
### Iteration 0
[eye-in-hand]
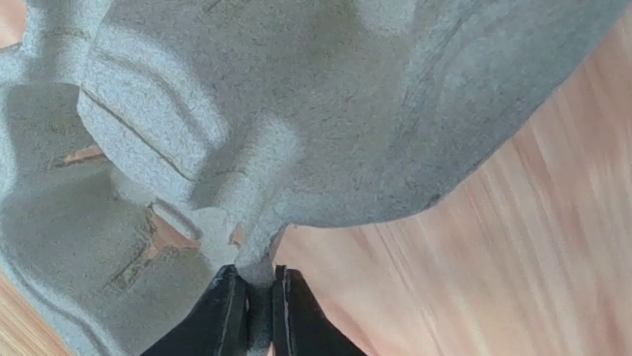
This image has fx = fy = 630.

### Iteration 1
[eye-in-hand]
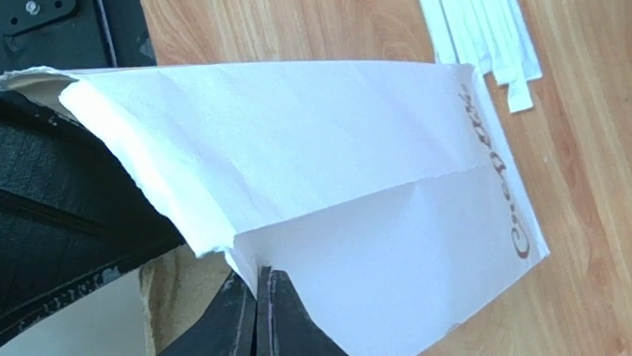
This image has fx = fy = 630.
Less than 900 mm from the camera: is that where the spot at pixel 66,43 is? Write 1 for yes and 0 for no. 1
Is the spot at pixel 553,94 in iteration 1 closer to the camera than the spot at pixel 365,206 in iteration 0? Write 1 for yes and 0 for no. 0
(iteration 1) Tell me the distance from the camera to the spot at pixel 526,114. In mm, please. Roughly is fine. 450 mm
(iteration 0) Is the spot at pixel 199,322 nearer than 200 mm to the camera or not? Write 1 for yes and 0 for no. 1
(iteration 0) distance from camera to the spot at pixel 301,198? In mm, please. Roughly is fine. 123 mm
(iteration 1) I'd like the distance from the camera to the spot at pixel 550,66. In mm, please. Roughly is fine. 451 mm
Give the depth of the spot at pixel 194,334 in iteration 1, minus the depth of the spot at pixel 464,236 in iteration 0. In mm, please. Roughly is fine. -138 mm
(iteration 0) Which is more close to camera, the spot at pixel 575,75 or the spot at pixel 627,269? the spot at pixel 575,75
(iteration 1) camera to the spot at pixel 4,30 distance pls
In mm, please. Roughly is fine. 493 mm
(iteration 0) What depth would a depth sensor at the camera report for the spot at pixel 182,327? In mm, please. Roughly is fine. 101 mm
